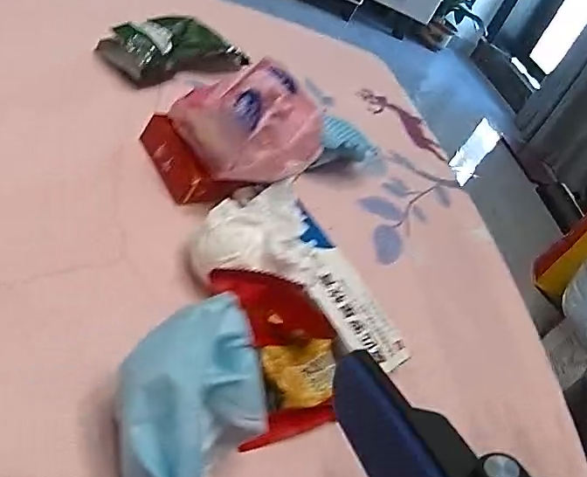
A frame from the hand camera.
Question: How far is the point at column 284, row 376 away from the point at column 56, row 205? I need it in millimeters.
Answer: Looks like 143 mm.

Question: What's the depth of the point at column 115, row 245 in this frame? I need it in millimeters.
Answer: Its depth is about 260 mm.

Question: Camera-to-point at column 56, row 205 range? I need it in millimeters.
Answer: The depth is 255 mm.

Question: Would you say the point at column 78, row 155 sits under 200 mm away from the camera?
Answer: No.

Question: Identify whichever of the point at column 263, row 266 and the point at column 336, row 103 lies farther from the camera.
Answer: That would be the point at column 336, row 103.

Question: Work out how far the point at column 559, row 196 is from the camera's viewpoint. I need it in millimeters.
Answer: Depth: 1964 mm.

